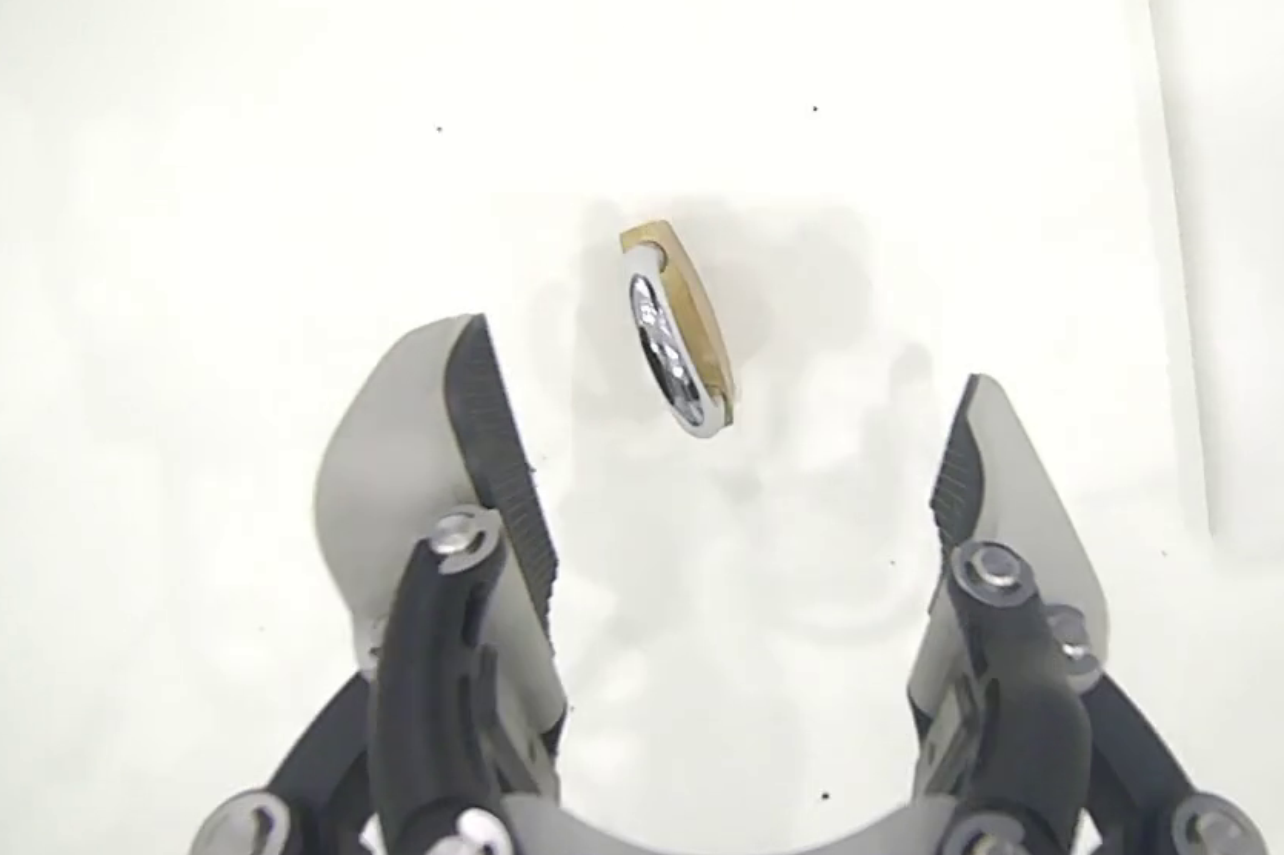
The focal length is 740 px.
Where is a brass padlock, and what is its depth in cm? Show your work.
Pixel: (677, 334)
Endpoints: (640, 342), (716, 317)
Size in the image = √((716 - 640)² + (342 - 317)²) = 80 px
Real size ≈ 1.7 cm
Distance from the camera = focal length × real size / size in the image = 740 × 1.7 / 80 = 15.7 cm
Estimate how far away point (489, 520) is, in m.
0.087
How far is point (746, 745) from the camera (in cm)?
21.3
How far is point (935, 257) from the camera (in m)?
0.180
